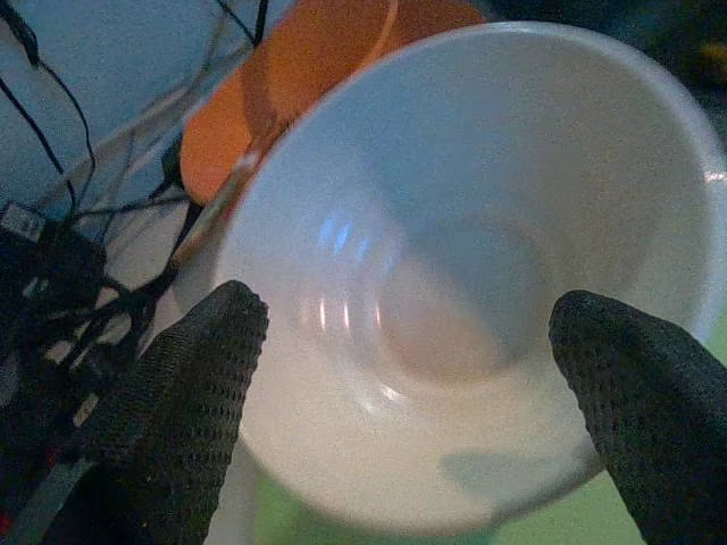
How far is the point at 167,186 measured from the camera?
0.485 metres

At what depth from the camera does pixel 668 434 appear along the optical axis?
65mm

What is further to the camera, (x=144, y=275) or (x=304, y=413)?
(x=144, y=275)

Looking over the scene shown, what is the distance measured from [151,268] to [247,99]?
0.186 meters

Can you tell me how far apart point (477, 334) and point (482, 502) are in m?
0.070

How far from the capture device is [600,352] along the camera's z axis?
0.082m

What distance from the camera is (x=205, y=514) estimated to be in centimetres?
7.0

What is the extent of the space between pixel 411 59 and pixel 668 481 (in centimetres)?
14.4

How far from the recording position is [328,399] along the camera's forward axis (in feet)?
0.526

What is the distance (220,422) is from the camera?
7.8 cm

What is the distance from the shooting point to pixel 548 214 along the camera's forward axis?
150mm

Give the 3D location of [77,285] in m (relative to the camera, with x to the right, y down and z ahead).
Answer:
(-0.292, 0.012, 0.458)

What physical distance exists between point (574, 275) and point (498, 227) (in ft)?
0.105

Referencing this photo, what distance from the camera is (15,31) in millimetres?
347

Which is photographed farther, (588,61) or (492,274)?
(492,274)

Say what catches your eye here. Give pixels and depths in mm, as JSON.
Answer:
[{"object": "white bowl", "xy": [454, 284], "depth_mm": 170}]

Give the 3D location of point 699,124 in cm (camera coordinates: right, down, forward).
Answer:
(7.4, -3.3, 10.2)

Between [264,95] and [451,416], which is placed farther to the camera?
[264,95]
